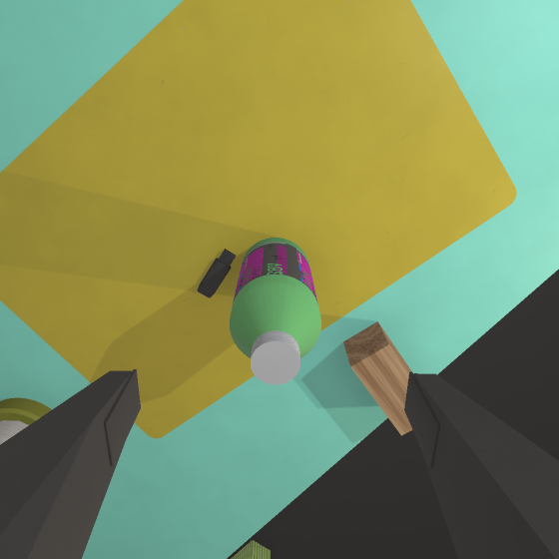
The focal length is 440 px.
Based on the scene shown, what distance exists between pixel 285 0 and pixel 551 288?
56.13 inches

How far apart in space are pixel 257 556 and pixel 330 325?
5.652ft

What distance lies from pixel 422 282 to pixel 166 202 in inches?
9.84

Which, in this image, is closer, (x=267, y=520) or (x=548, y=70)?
(x=548, y=70)

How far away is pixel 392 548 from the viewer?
1.85 m

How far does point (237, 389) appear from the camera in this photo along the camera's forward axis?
0.46m

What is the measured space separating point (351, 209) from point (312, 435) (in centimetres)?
25.4

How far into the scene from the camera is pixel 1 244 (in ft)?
1.31

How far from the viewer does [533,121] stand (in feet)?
1.20

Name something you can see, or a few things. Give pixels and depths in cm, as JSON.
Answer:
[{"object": "USB stick", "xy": [216, 274], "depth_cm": 40.1}, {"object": "block", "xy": [381, 372], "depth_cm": 39.8}, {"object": "bottle", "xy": [275, 309], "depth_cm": 27.9}]

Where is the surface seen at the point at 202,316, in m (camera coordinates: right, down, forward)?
(-0.076, 0.037, 0.427)

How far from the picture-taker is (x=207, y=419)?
1.546 feet

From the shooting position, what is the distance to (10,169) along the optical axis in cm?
37.4

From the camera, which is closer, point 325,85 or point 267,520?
point 325,85

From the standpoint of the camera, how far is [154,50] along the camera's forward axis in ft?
1.12

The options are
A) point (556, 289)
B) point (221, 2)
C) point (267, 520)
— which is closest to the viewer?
point (221, 2)

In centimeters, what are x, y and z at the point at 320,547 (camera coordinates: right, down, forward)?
(17.5, 113.4, 184.1)

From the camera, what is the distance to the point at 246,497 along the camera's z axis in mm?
512
